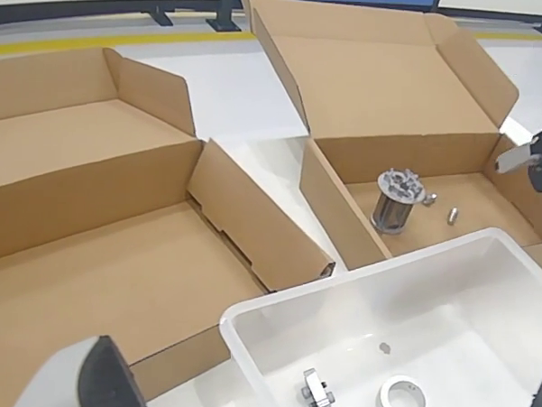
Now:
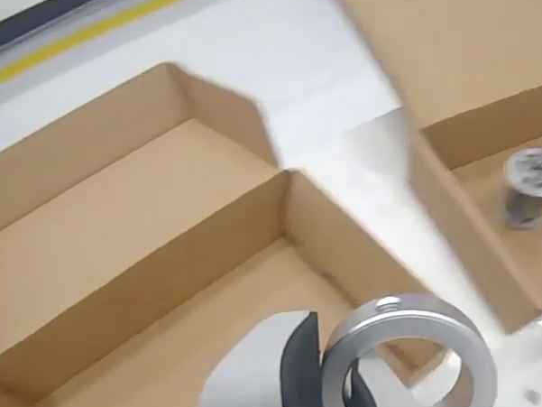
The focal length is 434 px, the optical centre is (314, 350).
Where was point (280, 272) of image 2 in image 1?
[177, 227]
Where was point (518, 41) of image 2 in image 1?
[394, 101]
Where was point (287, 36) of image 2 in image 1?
[209, 100]
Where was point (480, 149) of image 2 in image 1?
[359, 174]
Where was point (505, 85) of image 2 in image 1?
[381, 127]
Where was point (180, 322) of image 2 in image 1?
[74, 252]
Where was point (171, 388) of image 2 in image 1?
[53, 304]
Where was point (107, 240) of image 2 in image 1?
[15, 160]
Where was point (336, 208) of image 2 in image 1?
[240, 172]
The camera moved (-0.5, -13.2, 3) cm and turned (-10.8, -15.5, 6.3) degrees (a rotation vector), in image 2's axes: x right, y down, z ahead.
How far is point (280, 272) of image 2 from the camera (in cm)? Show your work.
Same point in image 1: (177, 227)
Lens distortion: small
Corrected for the turn = (177, 227) rotated by (10.8, 15.5, -6.3) degrees = (276, 152)
Disparity in y = 152 − 272 = -120 px
Pixels from centre = 152 − 350 = -198 px
Depth = (focal length × move down − pixels from centre × move ahead) / disparity = (434 × (-13.2) − (-198) × 3) / (-120) = (-5728.8 − (-594)) / (-120) = -5134.8 / (-120) = 42.8 cm
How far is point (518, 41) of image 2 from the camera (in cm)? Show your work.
Same point in image 1: (394, 101)
Lens distortion: too large to triangulate
Depth ≈ 42.4 cm
